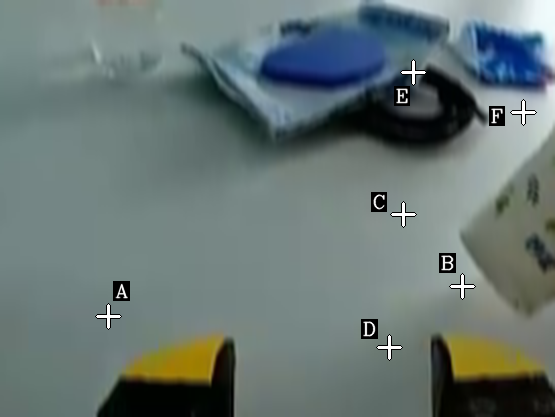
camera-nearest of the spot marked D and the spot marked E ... spot marked D
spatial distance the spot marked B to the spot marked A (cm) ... 17.8
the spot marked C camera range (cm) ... 24.2
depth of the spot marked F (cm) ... 34.3
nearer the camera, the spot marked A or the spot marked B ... spot marked A
